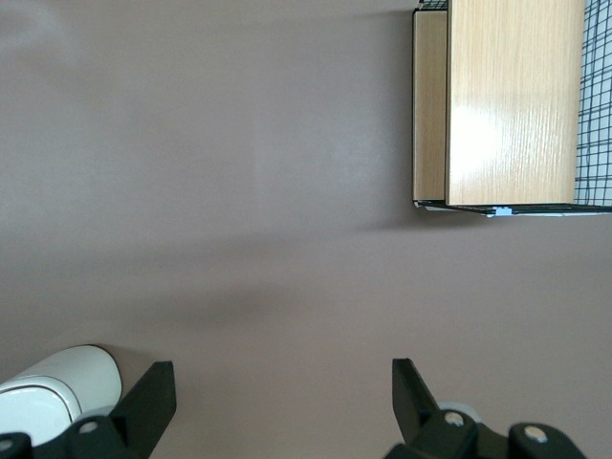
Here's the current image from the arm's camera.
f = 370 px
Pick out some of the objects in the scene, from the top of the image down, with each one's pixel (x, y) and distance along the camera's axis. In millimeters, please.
- light wooden board: [429, 53], 555 mm
- light wooden board: [514, 73], 441 mm

